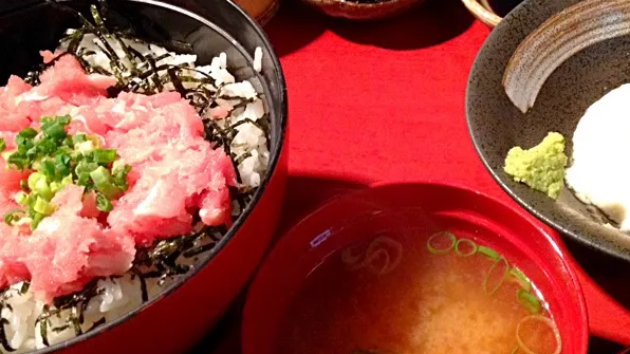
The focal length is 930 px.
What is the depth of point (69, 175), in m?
0.306
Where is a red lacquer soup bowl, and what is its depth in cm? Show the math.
Location: (451, 243)
Endpoints: (242, 329), (575, 265)
Span in the image = √((575 - 242)² + (329 - 265)²) = 339 px
Real span ≈ 11.5 cm
Depth = focal length · real span / span in the image = 930 · 11.5 / 339 = 31.5 cm
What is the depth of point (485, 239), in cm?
32.5
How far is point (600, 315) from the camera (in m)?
0.324
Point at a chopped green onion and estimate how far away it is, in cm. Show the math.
Location: (63, 167)
Endpoints: (8, 162), (127, 173)
Span in the image = √((127 - 8)² + (173 - 162)²) = 120 px
Real span ≈ 3.9 cm
Depth = focal length · real span / span in the image = 930 · 3.9 / 120 = 30.2 cm
